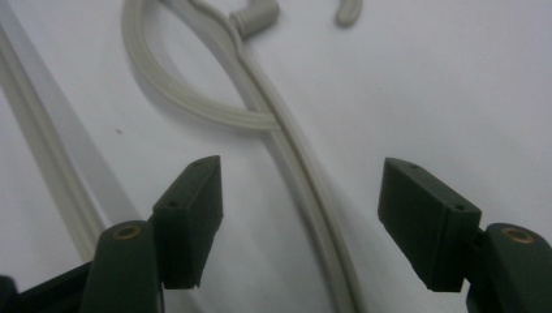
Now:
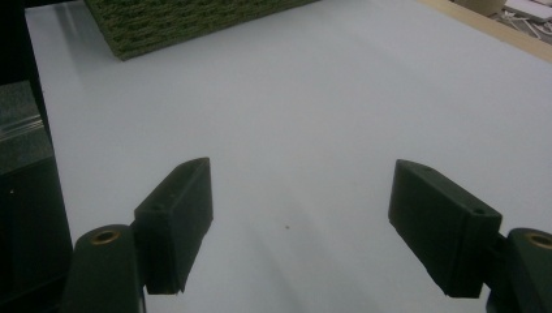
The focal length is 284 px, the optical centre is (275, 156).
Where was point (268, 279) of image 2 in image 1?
[88, 213]
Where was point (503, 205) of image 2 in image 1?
[442, 89]
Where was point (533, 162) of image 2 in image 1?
[499, 25]
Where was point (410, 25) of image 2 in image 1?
out of view
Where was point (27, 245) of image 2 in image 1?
out of view
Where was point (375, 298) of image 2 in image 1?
[235, 228]
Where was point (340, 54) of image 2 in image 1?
out of view
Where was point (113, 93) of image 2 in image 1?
out of view
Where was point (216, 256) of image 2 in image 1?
[15, 186]
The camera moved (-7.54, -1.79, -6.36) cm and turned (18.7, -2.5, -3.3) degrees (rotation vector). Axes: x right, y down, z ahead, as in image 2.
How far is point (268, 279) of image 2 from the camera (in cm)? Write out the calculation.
Match in image 1: (88, 213)
Lens distortion: small
With the camera's turn undone = (88, 213) rotated by (-18.7, 2.5, 3.3) degrees = (78, 304)
Parallax in x = 78 - 268 = -190 px
Pixels from centre = 78 - 275 = -197 px
Depth = (focal length * move right - pixels from centre * move ahead) / parallax = (284 * (-7.54) - (-197) * (-6.36)) / (-190) = (-2141.36 - 1252.92) / (-190) = -3394.28 / (-190) = 17.9 cm
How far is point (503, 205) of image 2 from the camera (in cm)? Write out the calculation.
Match in image 1: (442, 89)
Lens distortion: small
With the camera's turn undone = (442, 89) rotated by (-18.7, 2.5, 3.3) degrees = (457, 193)
Parallax in x = 457 - 503 = -46 px
Pixels from centre = 457 - 275 = 182 px
Depth = (focal length * move right - pixels from centre * move ahead) / parallax = (284 * (-7.54) - 182 * (-6.36)) / (-46) = (-2141.36 - (-1157.52)) / (-46) = -983.84 / (-46) = 21.4 cm
